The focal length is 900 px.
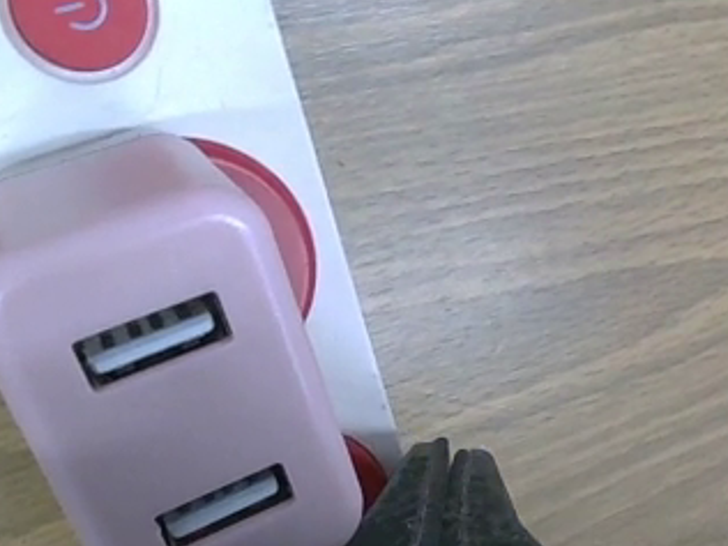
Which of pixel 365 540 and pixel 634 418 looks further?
pixel 634 418

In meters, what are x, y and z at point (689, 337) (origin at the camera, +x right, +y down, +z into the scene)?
(0.075, 0.015, 0.200)

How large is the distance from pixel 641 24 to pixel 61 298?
0.131m

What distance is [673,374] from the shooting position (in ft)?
0.660

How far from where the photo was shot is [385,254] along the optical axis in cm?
16.9

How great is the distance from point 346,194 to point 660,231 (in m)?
0.071

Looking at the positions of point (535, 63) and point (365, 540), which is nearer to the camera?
point (365, 540)

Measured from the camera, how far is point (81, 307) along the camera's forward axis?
0.086 meters

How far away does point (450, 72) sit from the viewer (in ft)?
0.538

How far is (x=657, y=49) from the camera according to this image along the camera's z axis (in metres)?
0.177

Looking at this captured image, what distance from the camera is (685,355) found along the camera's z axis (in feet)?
0.659

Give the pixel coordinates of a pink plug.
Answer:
(148, 376)

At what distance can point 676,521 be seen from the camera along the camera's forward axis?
21.4cm

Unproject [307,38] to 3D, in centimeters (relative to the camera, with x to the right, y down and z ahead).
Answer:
(-0.9, -3.8, 15.4)

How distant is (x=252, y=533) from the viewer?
95 millimetres

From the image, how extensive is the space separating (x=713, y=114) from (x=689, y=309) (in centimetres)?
4.3

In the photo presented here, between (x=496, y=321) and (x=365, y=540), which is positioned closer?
(x=365, y=540)

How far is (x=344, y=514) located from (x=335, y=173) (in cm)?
7.8
